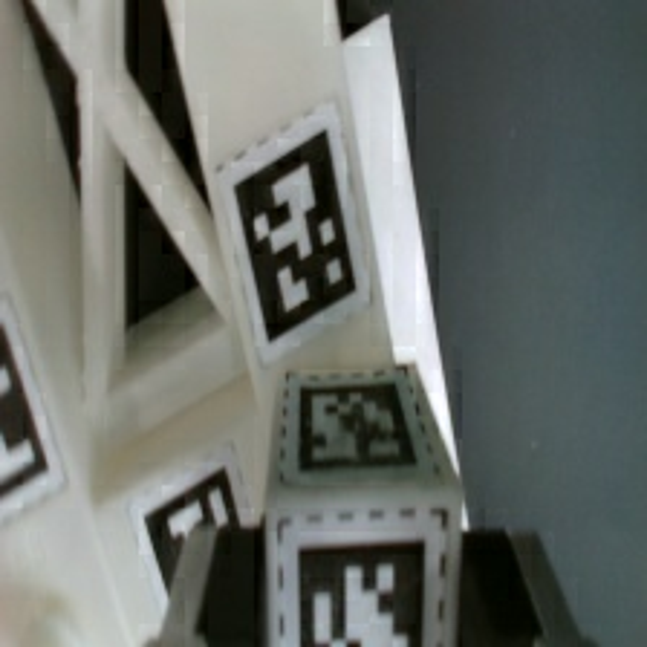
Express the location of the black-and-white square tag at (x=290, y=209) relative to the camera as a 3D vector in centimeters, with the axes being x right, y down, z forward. [-0.8, -1.2, 9.1]
